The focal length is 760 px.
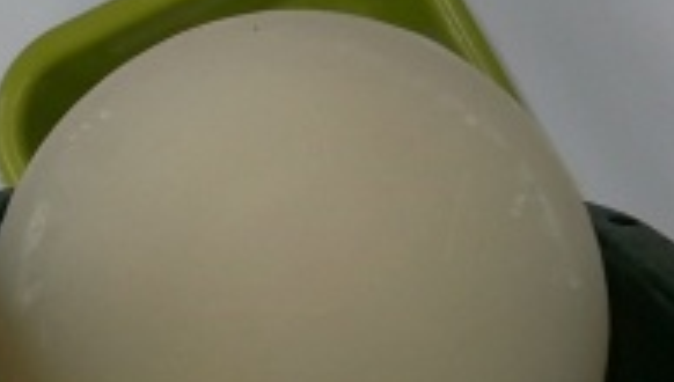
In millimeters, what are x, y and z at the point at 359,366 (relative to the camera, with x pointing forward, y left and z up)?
(72, -2, -16)

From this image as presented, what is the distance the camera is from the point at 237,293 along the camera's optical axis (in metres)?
0.070

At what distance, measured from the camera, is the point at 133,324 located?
0.230 feet

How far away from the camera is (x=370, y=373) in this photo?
7.2 cm

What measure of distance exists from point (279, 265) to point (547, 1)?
0.136 meters

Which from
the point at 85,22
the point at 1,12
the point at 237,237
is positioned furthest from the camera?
the point at 1,12

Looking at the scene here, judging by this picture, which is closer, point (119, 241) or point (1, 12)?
point (119, 241)

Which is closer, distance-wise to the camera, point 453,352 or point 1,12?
point 453,352

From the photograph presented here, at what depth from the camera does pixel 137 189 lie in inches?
2.78

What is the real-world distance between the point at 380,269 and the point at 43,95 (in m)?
0.090

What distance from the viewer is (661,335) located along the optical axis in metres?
0.078

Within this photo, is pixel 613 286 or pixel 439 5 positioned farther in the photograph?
pixel 439 5

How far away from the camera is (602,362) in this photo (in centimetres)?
8.5

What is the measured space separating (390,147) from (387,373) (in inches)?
0.83

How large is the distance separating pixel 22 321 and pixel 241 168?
0.027m

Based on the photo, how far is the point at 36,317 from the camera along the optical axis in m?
0.071

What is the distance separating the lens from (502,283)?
0.076 metres

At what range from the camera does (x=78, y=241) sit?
0.071m

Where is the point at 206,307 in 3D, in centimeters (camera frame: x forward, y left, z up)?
(7.0, 1.2, -1.1)

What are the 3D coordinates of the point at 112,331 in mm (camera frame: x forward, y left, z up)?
(70, 21, -13)

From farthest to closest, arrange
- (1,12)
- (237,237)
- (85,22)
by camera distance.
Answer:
(1,12), (85,22), (237,237)

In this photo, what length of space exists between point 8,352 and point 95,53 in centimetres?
7.9
